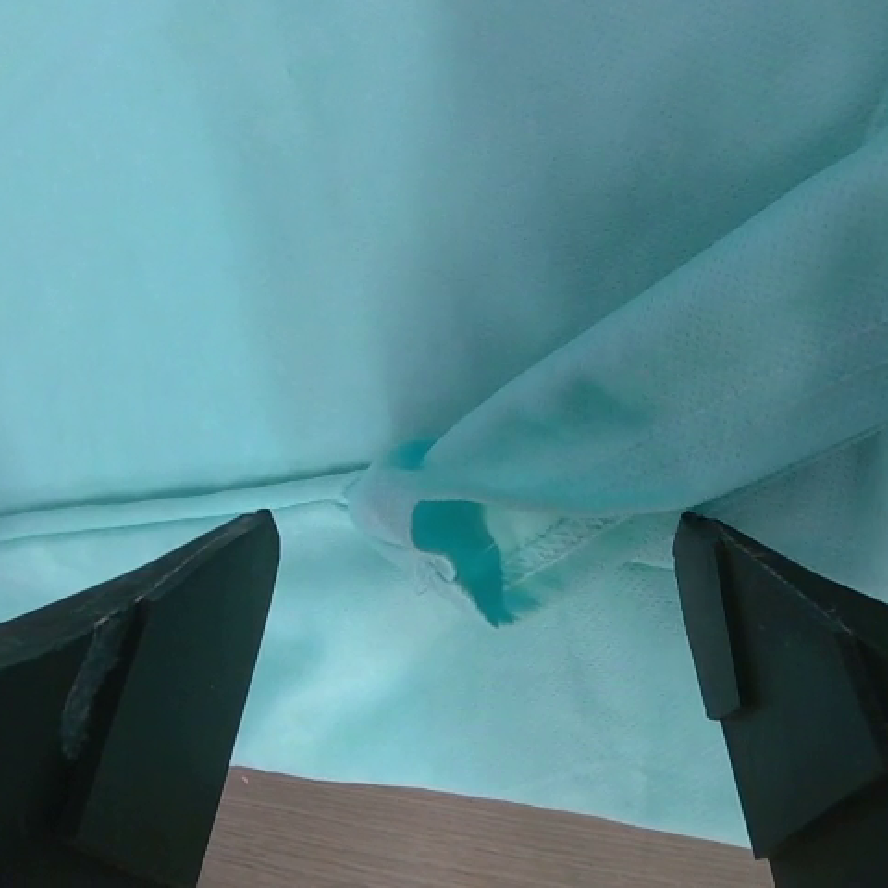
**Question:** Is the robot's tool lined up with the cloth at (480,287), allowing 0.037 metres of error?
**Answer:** yes

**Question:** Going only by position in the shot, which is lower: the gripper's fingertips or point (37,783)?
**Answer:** point (37,783)

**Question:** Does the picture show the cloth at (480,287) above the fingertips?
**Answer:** yes

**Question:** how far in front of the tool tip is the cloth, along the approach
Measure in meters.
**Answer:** 0.053 metres

